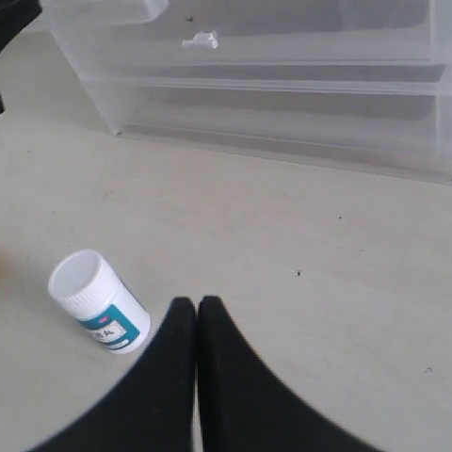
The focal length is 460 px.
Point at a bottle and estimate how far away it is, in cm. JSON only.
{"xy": [99, 301], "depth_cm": 26.0}
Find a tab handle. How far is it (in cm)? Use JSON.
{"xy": [201, 40], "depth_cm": 34.5}
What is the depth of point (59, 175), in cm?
50.6
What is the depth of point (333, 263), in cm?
30.1
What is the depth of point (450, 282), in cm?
26.4
